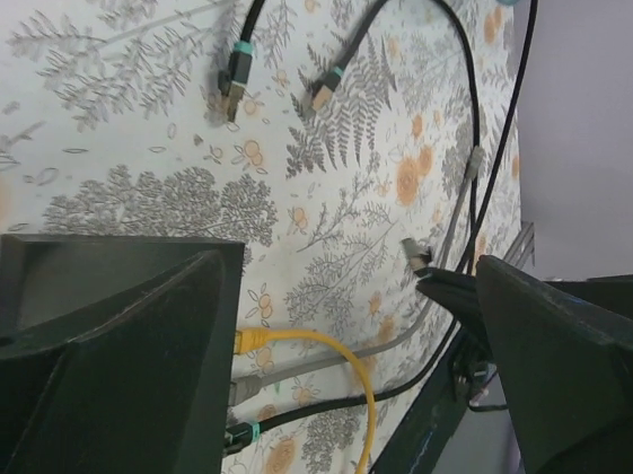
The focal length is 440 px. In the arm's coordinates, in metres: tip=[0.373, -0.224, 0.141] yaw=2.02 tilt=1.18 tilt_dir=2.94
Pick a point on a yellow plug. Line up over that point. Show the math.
Yellow plug: pixel (252, 338)
Going straight down, the gripper lands at: (173, 242)
Offset right in the picture ≈ 0.051 m
Offset up in the picture ≈ -0.060 m
Picture right, in the arm's axes = (cos(yaw), sin(yaw)) = (cos(2.02), sin(2.02)) = (-0.434, 0.901)
Picture up, in the arm's axes = (-sin(yaw), cos(yaw)) = (-0.901, -0.434)
Move = offset right · picture right + offset up · picture up = 0.051 · (-0.434, 0.901) + (-0.060) · (-0.901, -0.434) = (0.032, 0.072) m
Target = tip + move = (0.373, -0.224) + (0.032, 0.072) = (0.405, -0.152) m
Distance to move = √(0.032² + 0.072²) = 0.079 m
Lined up before the move (within 0.02 m)? 0.079 ≥ 0.02, so no
